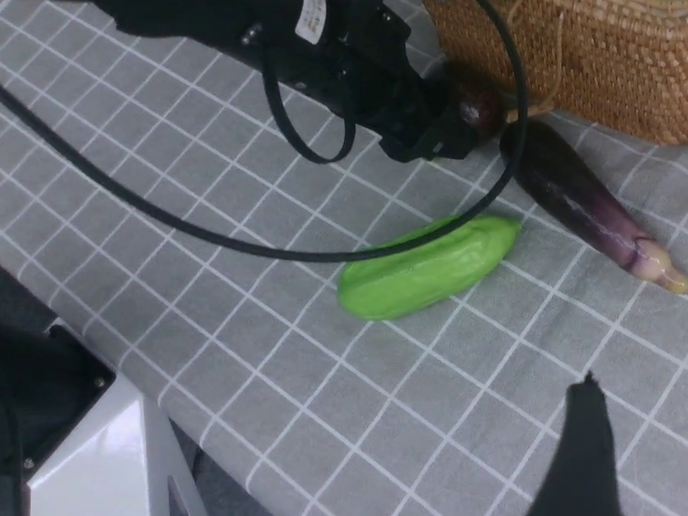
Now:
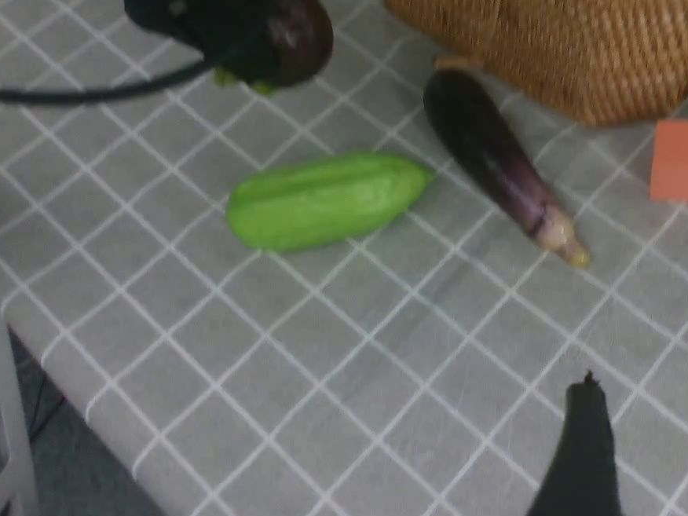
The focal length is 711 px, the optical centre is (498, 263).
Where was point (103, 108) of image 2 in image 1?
[210, 206]
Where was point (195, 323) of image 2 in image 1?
[327, 393]
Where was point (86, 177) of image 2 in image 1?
[208, 273]
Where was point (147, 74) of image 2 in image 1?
[245, 169]
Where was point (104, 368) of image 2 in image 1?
[255, 445]
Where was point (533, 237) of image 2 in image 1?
[629, 271]
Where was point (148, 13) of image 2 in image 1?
moved
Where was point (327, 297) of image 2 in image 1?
[440, 354]
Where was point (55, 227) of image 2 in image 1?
[189, 323]
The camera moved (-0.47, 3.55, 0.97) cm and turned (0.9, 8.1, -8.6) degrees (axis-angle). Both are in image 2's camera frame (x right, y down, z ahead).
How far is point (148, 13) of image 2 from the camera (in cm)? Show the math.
Same point in image 1: it moved, so can't triangulate
Depth by eye ≈ 32.0 cm
